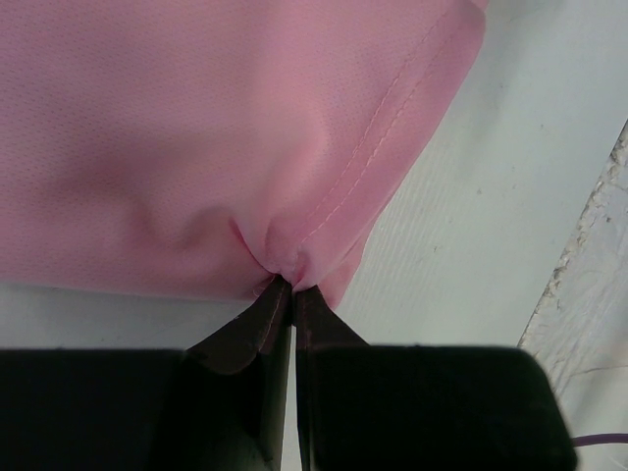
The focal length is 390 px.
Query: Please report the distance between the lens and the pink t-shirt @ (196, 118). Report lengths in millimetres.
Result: 119 mm.
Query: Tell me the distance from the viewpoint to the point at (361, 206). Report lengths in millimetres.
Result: 151 mm.
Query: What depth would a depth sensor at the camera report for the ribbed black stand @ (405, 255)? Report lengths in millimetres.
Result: Ribbed black stand not found.
